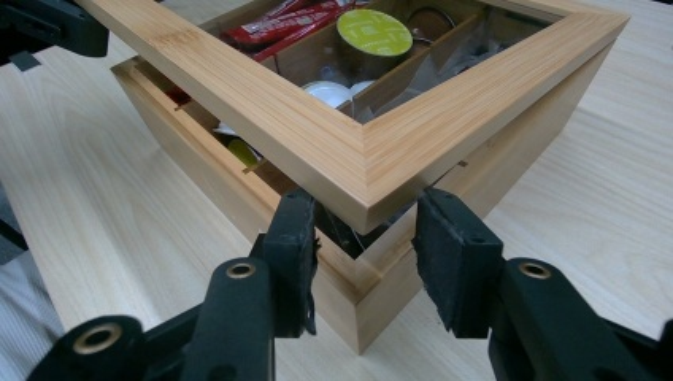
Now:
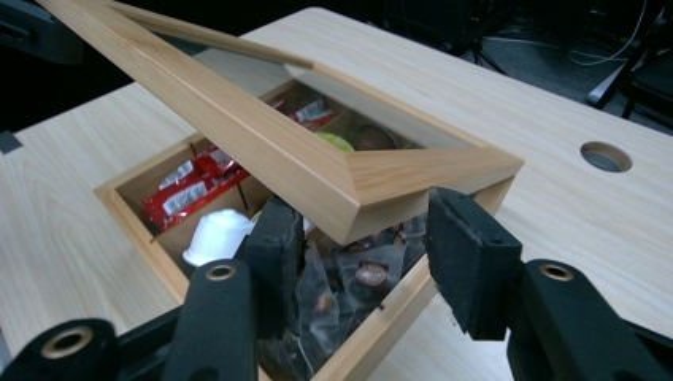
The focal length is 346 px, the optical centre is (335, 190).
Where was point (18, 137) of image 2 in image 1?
[36, 56]
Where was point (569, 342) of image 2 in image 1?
on the gripper
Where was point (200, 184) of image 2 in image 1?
hidden
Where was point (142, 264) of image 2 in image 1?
[166, 166]
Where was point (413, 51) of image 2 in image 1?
out of view
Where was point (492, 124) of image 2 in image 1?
hidden
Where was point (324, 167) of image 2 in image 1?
moved
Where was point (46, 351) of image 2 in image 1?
on the gripper
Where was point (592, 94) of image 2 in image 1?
hidden
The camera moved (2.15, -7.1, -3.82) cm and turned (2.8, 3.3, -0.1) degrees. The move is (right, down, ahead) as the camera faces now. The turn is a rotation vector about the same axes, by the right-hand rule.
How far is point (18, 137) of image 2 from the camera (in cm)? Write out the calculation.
Match in image 1: (36, 56)
Lens distortion: small
Without the rotation = (36, 56) rotated by (-2.8, -3.3, 0.1) degrees = (6, 68)
Shift in y = 68 − 137 = -69 px
Pixels from centre = 68 − 190 = -122 px
Depth = (focal length × move down − pixels from centre × move ahead) / shift = (346 × (-7.1) − (-122) × (-3.82)) / (-69) = (-2456.6 − 466.04) / (-69) = -2922.64 / (-69) = 42.4 cm
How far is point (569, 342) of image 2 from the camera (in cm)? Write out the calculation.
Match in image 1: it moves with the camera, so can't triangulate
Depth ≈ 4.8 cm
